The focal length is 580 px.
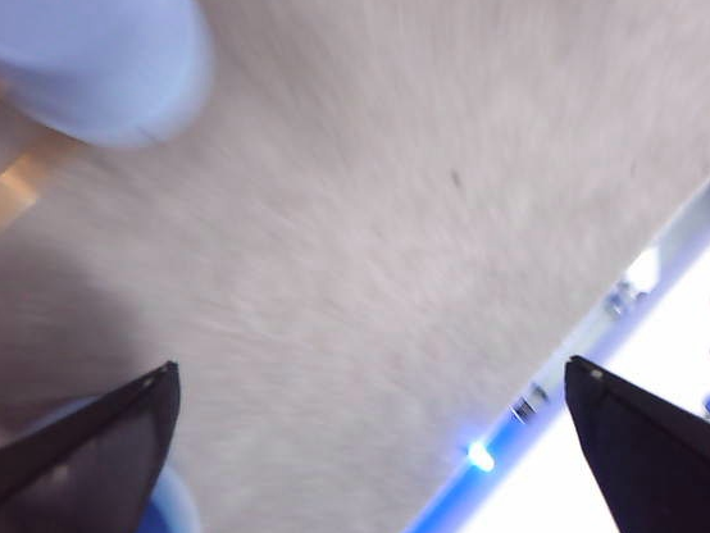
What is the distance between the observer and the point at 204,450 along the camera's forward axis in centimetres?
31.6

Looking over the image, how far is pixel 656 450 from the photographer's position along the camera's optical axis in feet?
0.318

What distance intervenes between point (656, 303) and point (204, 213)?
30.3 cm

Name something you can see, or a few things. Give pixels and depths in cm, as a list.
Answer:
- racked cup (82, 41): 14.6 cm

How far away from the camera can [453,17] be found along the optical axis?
329mm

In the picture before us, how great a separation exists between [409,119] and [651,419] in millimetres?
257

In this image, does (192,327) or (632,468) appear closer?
(632,468)

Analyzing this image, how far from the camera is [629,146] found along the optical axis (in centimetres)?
37.3

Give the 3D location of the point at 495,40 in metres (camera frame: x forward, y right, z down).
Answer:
(0.339, 0.082, -0.133)

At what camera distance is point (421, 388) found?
0.348 metres

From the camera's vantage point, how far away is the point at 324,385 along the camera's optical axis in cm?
33.1

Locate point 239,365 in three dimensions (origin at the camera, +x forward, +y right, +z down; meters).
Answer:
(0.317, -0.062, 0.054)

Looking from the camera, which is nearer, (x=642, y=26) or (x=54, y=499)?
(x=54, y=499)

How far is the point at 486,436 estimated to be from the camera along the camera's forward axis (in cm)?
36.3

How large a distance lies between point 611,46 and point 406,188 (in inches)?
6.43

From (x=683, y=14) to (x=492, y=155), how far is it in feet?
0.545

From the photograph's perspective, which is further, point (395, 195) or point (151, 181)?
point (395, 195)

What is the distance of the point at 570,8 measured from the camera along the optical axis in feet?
1.147
